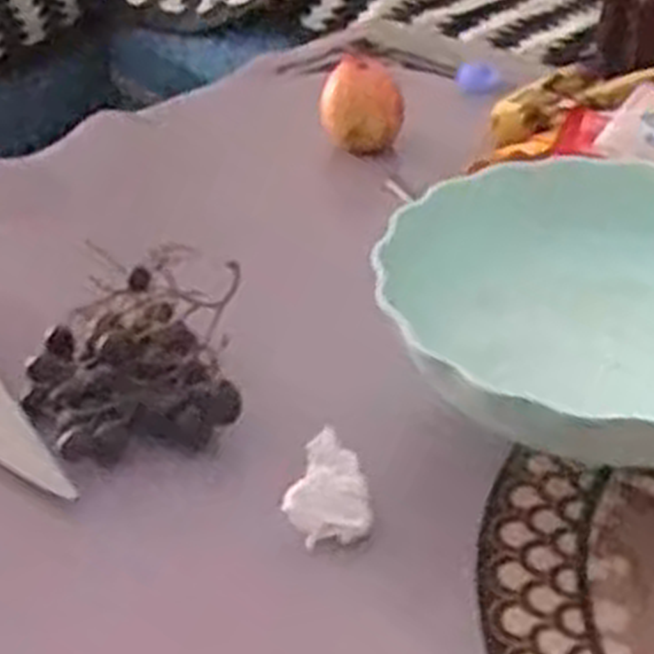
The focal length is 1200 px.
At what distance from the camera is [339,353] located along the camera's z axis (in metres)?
0.641

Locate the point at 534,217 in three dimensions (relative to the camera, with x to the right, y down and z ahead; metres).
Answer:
(0.113, -0.060, 0.652)

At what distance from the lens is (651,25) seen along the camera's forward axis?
1095mm

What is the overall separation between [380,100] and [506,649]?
498 millimetres

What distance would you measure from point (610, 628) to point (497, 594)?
0.050m

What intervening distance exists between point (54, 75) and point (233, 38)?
0.337 meters

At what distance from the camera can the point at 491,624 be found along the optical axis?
0.517 meters

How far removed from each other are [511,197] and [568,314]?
71mm

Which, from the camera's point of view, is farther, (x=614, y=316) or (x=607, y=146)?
(x=607, y=146)

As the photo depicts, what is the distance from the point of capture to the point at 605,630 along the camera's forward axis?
51.3cm

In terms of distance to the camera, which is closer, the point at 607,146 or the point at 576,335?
the point at 576,335

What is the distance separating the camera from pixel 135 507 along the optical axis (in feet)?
2.093

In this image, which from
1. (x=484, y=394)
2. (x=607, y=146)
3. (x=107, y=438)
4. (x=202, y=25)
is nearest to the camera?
(x=484, y=394)

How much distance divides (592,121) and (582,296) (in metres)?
0.192

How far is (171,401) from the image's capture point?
61.7 centimetres

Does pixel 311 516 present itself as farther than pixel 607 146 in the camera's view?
No

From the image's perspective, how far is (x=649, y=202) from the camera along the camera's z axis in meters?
0.656

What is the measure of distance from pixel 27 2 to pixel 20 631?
1.159 metres

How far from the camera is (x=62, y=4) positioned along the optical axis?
67.47 inches

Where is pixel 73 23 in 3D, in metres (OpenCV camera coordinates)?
(-0.368, -0.440, 1.746)

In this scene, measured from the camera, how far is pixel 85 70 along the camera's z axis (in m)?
1.792

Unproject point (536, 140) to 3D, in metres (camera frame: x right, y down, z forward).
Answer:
(0.147, -0.130, 0.839)

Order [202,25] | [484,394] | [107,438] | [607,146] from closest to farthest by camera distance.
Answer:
1. [484,394]
2. [107,438]
3. [607,146]
4. [202,25]
